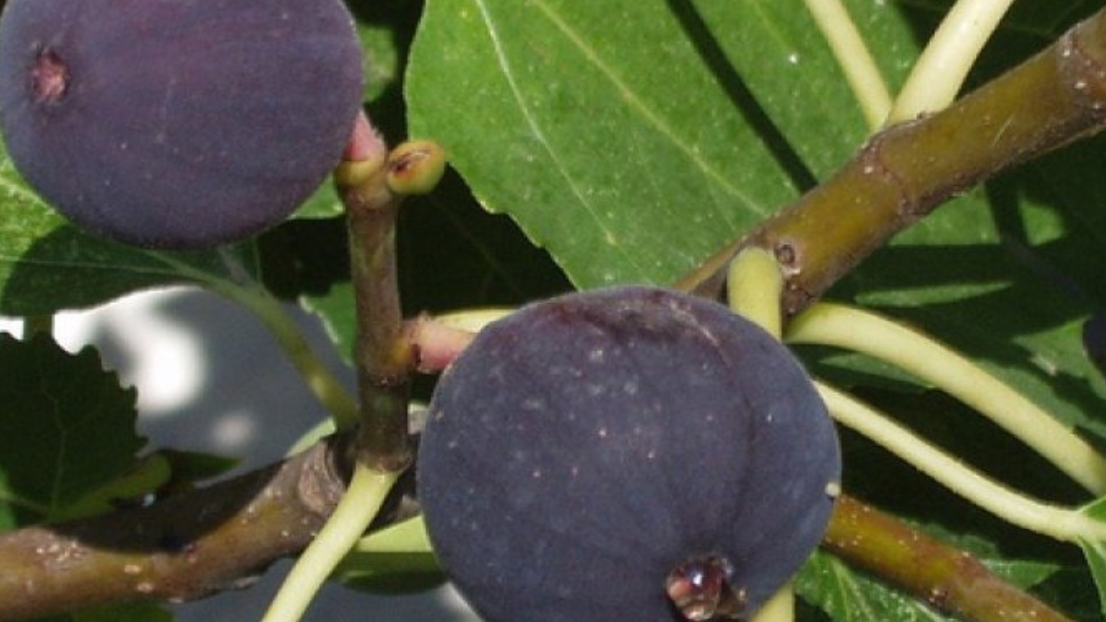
The fig at (626, 474) is at a depth of 13.6 in.
The distance between the lens and the small twig at (376, 326) is 14.5 in.
The distance between the camera and the pale green leaf stalk at (983, 483) comes out to 16.1 in.
The spot at (168, 220) has a depth from the camera of 13.9 in.
The distance from the camera to the spot at (484, 381) is 13.9 in.
The distance from the camera to the spot at (727, 436) is 13.8 in.
